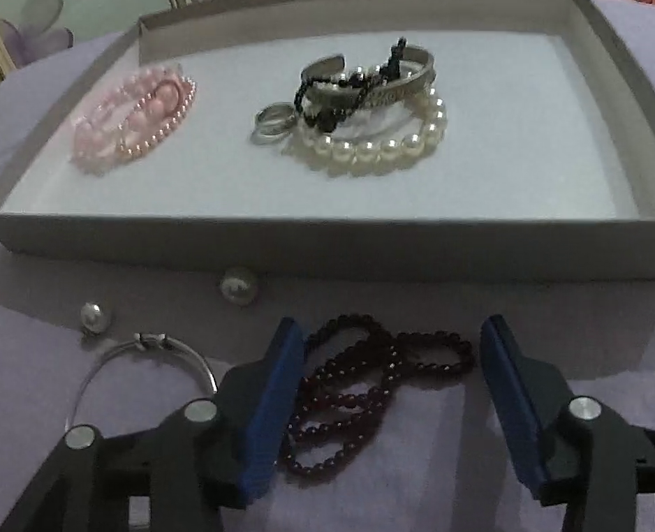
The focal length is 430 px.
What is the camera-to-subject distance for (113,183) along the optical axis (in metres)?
0.204

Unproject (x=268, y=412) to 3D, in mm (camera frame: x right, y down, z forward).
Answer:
(-13, 31, 88)

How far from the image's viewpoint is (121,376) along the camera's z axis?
0.141 metres

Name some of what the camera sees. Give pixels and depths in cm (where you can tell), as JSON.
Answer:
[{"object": "pearl earring", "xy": [236, 287], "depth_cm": 14.2}, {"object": "dark red bead strand", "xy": [367, 383]}, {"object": "silver cuff", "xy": [394, 75], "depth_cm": 17.5}, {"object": "pink bead bracelets", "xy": [133, 117]}, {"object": "thin silver bangle", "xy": [142, 345]}, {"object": "shallow grey tray", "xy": [345, 250], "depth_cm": 12.5}]

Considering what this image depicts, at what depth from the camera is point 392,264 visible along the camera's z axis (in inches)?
5.04

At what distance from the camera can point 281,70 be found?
9.04 inches

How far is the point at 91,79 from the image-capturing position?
0.806 feet

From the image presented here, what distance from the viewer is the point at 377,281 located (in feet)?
0.456

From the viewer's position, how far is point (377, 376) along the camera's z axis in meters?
0.122

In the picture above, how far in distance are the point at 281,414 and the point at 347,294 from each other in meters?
0.054

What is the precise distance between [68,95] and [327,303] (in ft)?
0.748

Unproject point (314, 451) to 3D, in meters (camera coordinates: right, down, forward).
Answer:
(-0.005, 0.052, 0.114)

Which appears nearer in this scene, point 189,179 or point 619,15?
point 189,179

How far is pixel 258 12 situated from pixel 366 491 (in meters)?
0.283

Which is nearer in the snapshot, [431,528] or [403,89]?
[431,528]

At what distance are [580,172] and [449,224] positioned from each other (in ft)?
0.274

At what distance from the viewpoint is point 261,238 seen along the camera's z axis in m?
0.127

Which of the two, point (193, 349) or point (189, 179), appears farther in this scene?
point (189, 179)
